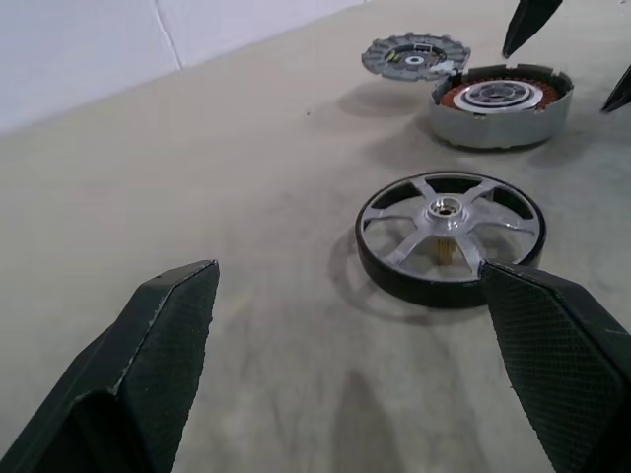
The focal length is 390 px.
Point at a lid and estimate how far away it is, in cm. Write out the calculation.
Location: (410, 58)
Opposite edges: (362, 57), (468, 57)
Size in pixels = 468 - 362 = 106 px
True size ≈ 8.9 cm
Distance = focal length · true size / size in pixels = 390 · 8.9 / 106 = 32.7 cm
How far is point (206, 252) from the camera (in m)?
0.241
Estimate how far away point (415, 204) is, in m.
0.194
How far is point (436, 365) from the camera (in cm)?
15.4
